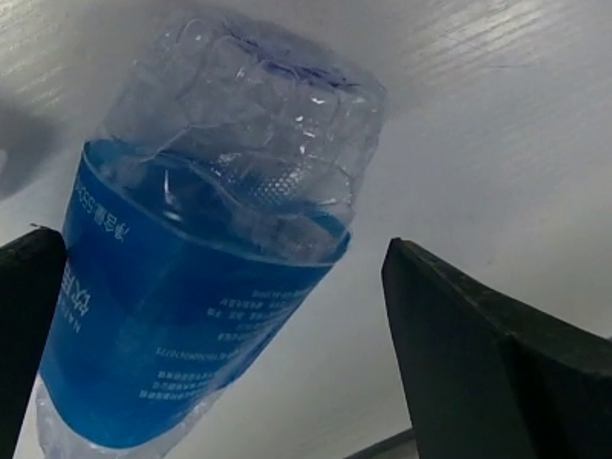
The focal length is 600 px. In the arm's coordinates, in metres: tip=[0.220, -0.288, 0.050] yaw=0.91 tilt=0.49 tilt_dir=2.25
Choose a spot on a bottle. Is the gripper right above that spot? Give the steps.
Bottle: at (188, 276)
Spot straight below the gripper: (220, 248)
Error right in the image ≈ -0.008 m
Error up in the image ≈ 0.002 m
Image right, in the arm's axes = (cos(yaw), sin(yaw)) = (cos(0.91), sin(0.91)) = (0.614, 0.790)
Image up, in the arm's axes = (-sin(yaw), cos(yaw)) = (-0.790, 0.614)
Move = error right × image right + error up × image up = -0.008 × (0.614, 0.790) + 0.002 × (-0.790, 0.614) = (-0.006, -0.005) m
Goal = tip + move = (0.220, -0.288) + (-0.006, -0.005) = (0.214, -0.293) m
Length of the move = √((-0.006)² + (-0.005)²) = 0.008 m
Lined up (within 0.02 m)? 0.008 < 0.02, so yes
